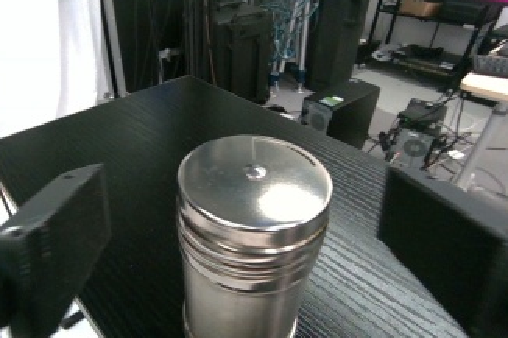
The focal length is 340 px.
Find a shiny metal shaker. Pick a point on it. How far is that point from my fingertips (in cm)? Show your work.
Where the fingertips would meet: at (238, 182), depth: about 11.2 cm
Shiny metal shaker: at (251, 234), depth: about 7.5 cm
Forward = object depth - fingertip depth = 7.5 - 11.2 = -3.7 cm
Right of the fingertips: about 0.0 cm
Down from the fingertips: about 0.9 cm
Distance = sqrt(forward^2 + right^2 + down^2) = sqrt((-3.7)^2 + 0.0^2 + 0.9^2) = 3.8 cm
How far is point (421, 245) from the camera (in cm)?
7.9
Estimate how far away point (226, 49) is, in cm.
183.9
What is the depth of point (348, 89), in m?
1.623
